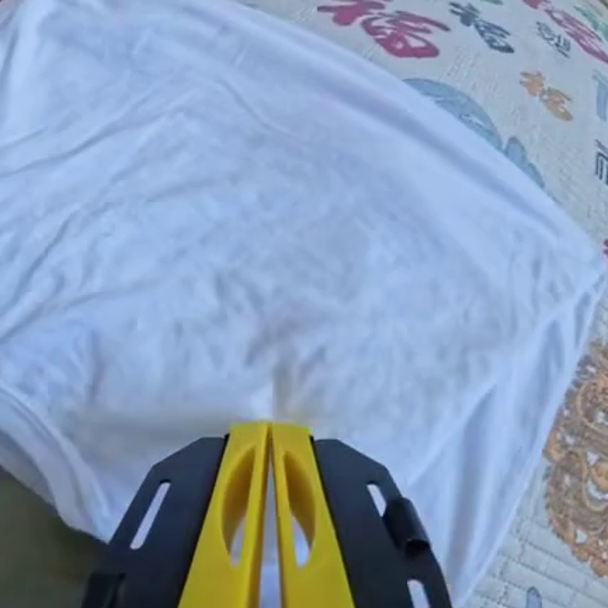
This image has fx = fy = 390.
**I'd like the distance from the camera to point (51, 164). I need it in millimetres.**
223

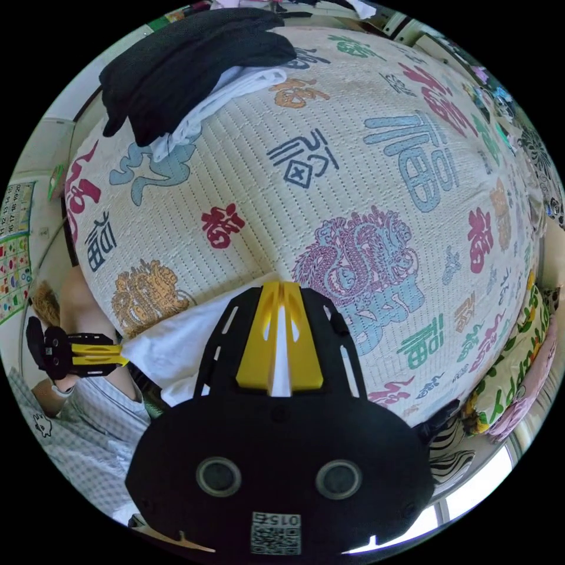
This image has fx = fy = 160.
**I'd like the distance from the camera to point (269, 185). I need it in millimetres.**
153

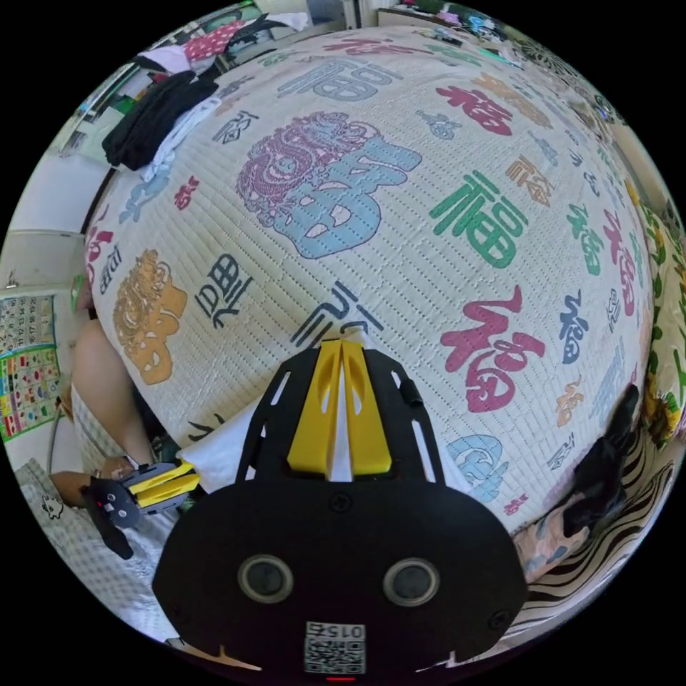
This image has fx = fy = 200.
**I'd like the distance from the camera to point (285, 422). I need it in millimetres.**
72

